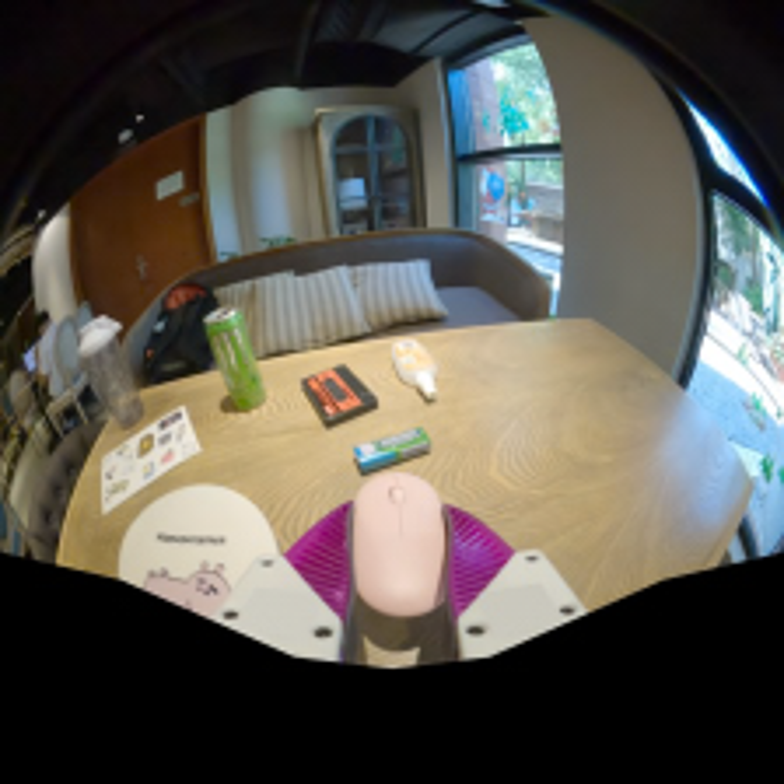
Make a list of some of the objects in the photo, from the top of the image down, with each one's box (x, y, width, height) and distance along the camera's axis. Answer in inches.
- glass door cabinet: [315, 108, 109, 126], 75.9 in
- gray sofa: [122, 228, 428, 157], 52.7 in
- striped pillow: [354, 259, 94, 70], 45.4 in
- striped pillow: [259, 266, 112, 88], 44.2 in
- striped pillow: [214, 270, 80, 87], 48.0 in
- black backpack: [144, 284, 76, 101], 40.3 in
- green drink can: [203, 308, 63, 102], 14.7 in
- white glue bottle: [392, 340, 46, 59], 18.6 in
- black orange cassette tape: [301, 364, 77, 63], 16.7 in
- toothpaste box: [354, 427, 76, 45], 13.1 in
- round white mouse pad: [119, 486, 161, 130], 9.3 in

